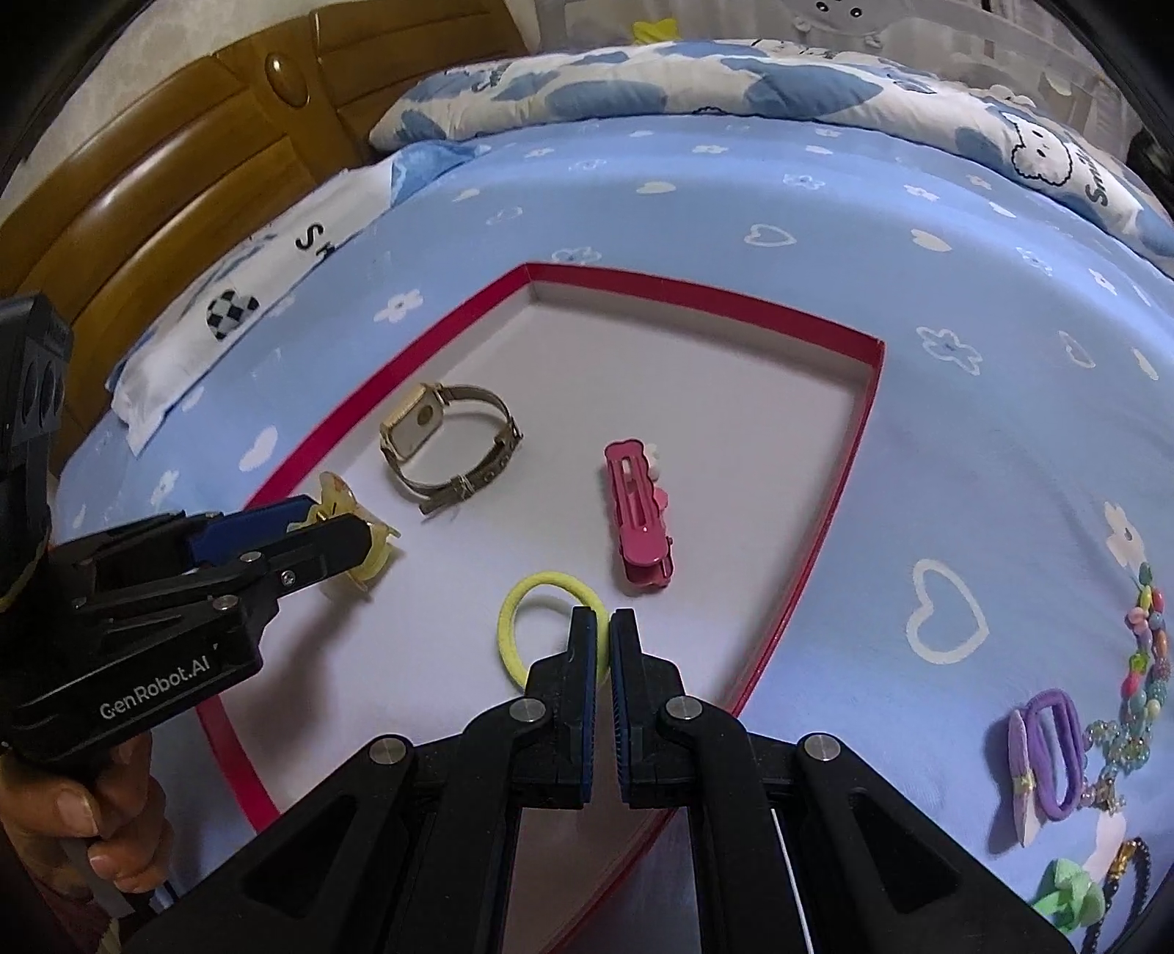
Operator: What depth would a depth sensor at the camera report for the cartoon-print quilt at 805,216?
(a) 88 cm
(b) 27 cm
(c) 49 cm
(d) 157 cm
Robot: (b)
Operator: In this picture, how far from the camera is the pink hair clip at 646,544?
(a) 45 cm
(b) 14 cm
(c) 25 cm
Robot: (b)
